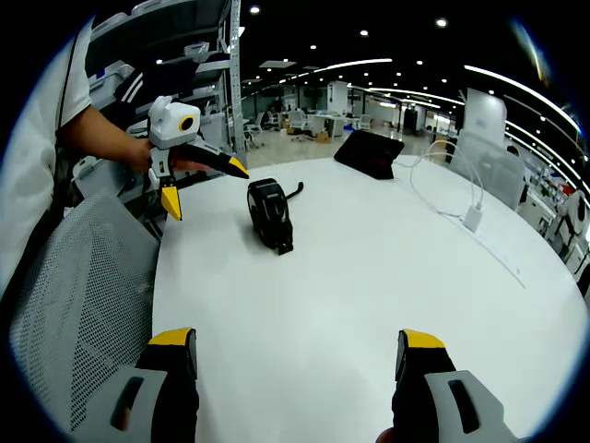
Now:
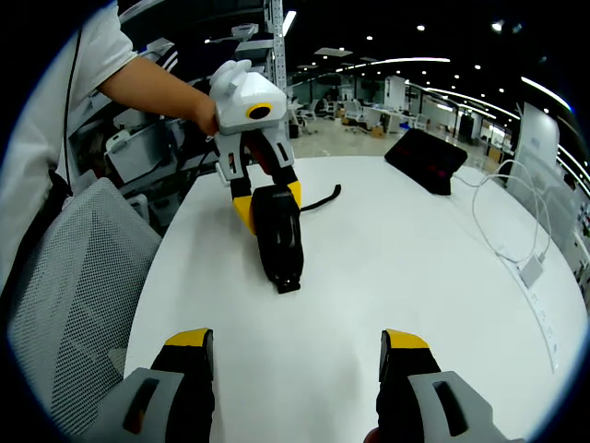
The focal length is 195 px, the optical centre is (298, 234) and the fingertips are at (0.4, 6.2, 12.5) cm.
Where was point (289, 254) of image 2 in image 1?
[282, 223]
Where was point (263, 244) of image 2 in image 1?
[262, 220]
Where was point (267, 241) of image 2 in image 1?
[264, 218]
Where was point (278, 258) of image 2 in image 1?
[274, 230]
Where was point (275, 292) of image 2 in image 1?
[275, 254]
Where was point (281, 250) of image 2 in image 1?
[277, 221]
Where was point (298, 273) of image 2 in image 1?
[290, 239]
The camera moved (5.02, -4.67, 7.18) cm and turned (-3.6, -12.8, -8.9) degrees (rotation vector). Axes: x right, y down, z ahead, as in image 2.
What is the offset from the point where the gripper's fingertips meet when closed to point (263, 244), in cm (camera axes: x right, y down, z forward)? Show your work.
In image 1: (262, 220)
Lens distortion: small
With the camera's turn undone = (262, 220) rotated by (3.6, 12.8, 8.9) degrees = (309, 206)
Parallax in x = 309 − 263 = 46 px
Pixels from centre = 309 − 298 = 11 px
Depth = (focal length × move right − pixels from centre × move ahead) / parallax = (195 × 5.02 − 11 × 7.18) / 46 = (978.9 − 78.98) / 46 = 899.92 / 46 = 19.6 cm
Right of the camera = (x − centre x) × depth / focal length = (263 − 298) × 19.6 / 195 = -3.5 cm
Down from the camera = (y − centre y) × depth / focal length = (244 − 234) × 19.6 / 195 = 1.0 cm
From the fingertips = (right, down, depth) − fingertips = (-3.5, 1.0, 19.6) − (0.4, 6.2, 12.5) = (-3.9, -5.2, 7.1) cm
Is that point where the fingertips would close? no
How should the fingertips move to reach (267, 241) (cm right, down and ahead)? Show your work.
In image 1: (264, 218)
Lens distortion: small
With the camera's turn undone = (264, 218) rotated by (3.6, 12.8, 8.9) degrees = (311, 204)
Parallax in x = 311 − 267 = 44 px
Pixels from centre = 311 − 298 = 13 px
Depth = (focal length × move right − pixels from centre × move ahead) / parallax = (195 × 5.02 − 13 × 7.18) / 44 = (978.9 − 93.34) / 44 = 885.56 / 44 = 20.1 cm
Right of the camera = (x − centre x) × depth / focal length = (267 − 298) × 20.1 / 195 = -3.2 cm
Down from the camera = (y − centre y) × depth / focal length = (241 − 234) × 20.1 / 195 = 0.7 cm
From the fingertips = (right, down, depth) − fingertips = (-3.2, 0.7, 20.1) − (0.4, 6.2, 12.5) = (-3.6, -5.5, 7.6) cm
Is that point where the fingertips would close? no
